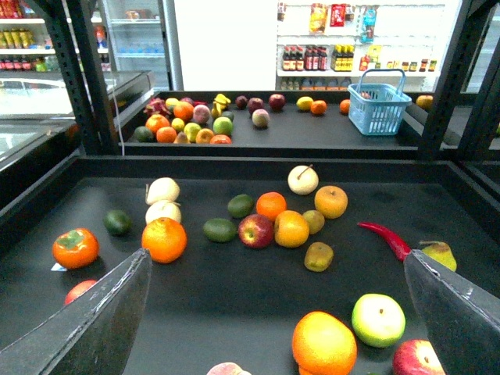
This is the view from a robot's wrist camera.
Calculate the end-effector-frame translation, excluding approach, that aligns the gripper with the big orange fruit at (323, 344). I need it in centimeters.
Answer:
right by 9.9 centimetres, down by 35.0 centimetres
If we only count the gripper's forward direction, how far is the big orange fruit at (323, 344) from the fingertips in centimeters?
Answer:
20.4 centimetres
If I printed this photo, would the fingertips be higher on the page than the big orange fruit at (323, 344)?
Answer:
yes
